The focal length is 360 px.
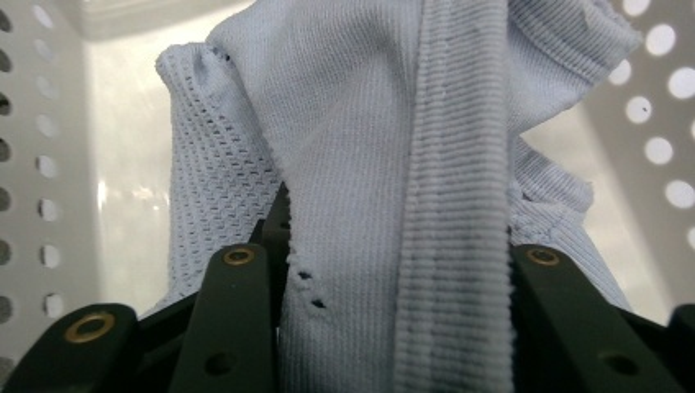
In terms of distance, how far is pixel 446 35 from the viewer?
72mm

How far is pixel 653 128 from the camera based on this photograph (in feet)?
0.37

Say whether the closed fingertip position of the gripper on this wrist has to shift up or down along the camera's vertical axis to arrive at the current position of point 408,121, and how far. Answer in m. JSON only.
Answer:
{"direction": "up", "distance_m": 0.023}

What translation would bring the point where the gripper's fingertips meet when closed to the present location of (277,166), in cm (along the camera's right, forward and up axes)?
(-2.9, -1.4, 1.6)

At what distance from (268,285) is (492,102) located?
0.179ft

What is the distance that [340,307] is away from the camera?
0.234 feet

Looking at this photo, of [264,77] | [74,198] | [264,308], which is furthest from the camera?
[74,198]

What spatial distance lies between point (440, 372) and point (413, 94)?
0.05m

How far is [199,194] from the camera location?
0.11 metres

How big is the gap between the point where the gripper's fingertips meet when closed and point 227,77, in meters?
0.07

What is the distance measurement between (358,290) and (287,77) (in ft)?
0.19

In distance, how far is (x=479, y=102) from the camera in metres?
0.07

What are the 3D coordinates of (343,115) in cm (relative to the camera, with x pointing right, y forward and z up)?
(-0.1, 8.2, 1.9)

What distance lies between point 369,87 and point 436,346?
5.5 centimetres

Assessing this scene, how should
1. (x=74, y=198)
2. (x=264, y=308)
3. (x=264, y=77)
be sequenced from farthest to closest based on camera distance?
(x=74, y=198), (x=264, y=77), (x=264, y=308)

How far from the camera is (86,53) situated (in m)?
0.15

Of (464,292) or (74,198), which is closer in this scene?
(464,292)

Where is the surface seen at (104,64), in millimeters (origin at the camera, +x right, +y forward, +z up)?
(-107, 154, 58)

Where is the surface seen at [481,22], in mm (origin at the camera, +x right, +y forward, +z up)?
(26, 70, 35)

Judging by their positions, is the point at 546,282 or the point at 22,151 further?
the point at 22,151

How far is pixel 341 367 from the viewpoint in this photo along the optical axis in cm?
7.0

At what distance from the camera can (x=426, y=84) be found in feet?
0.24

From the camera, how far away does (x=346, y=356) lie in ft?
0.23

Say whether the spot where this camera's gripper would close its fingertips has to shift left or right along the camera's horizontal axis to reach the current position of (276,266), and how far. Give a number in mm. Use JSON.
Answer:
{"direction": "left", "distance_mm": 25}

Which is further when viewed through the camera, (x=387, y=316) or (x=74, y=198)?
(x=74, y=198)

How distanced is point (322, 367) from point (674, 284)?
12.7 centimetres

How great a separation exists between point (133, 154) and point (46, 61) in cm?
4.3
